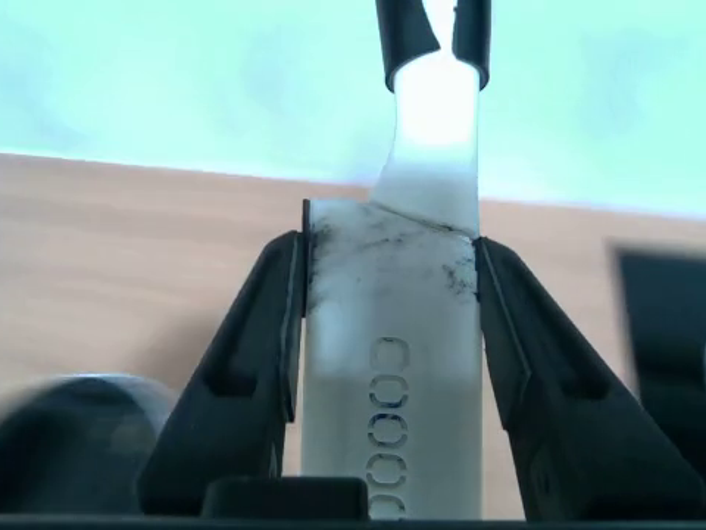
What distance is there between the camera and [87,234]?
0.716 m

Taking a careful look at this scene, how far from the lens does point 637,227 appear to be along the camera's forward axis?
25.17 inches

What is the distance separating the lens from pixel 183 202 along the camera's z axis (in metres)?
0.749

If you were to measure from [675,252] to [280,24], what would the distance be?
55.8 centimetres

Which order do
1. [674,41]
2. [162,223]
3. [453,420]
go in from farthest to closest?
[162,223] → [674,41] → [453,420]

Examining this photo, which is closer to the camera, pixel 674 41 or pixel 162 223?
pixel 674 41

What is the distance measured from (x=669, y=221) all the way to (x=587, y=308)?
0.193 metres

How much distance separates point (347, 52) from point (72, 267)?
0.474 meters

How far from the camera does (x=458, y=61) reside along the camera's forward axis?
141mm

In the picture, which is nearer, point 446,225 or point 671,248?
point 446,225

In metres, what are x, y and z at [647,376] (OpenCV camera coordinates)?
(0.308, 0.116, 0.498)

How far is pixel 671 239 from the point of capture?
24.48 inches

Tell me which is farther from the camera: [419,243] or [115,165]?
[115,165]

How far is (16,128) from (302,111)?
502 mm

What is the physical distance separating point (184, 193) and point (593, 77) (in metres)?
0.590

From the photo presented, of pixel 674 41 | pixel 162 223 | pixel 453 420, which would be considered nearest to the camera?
pixel 453 420

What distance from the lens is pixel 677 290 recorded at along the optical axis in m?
0.563

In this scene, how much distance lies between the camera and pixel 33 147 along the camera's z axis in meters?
0.800

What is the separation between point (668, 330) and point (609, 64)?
0.972 ft

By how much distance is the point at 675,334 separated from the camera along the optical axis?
525 millimetres

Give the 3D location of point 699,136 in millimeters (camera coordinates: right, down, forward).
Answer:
(387, -144, 531)

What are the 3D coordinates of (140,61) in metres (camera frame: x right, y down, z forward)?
(-0.276, -0.265, 0.618)

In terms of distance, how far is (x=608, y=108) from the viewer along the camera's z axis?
20.80 inches
